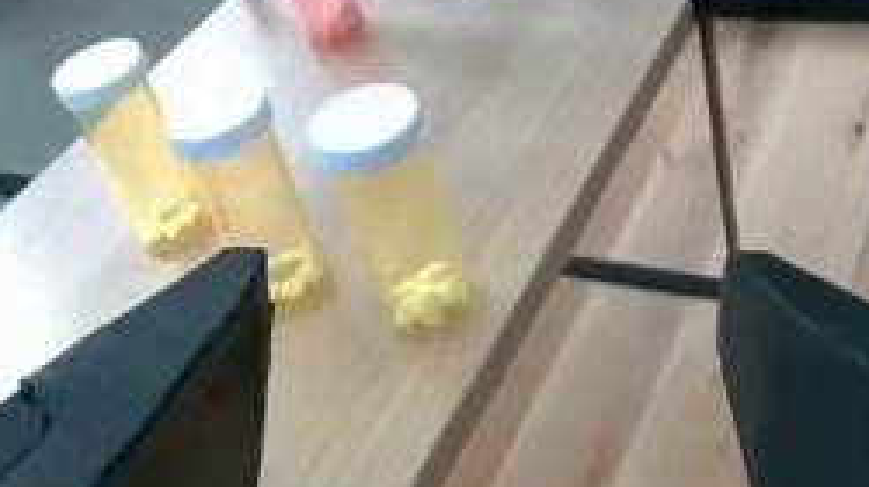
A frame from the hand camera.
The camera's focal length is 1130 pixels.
straight-line distance the white-capped amber-yellow plastic medicine bottle at column 224, row 123 to the yellow medicine bottle at column 363, row 133:
3.9 centimetres
the yellow medicine bottle at column 363, row 133 width estimate:
2.3 centimetres
estimated depth of the yellow medicine bottle at column 363, row 133:
25.4 centimetres
the white-capped amber-yellow plastic medicine bottle at column 224, row 123 distance from viewpoint:
27.3 centimetres
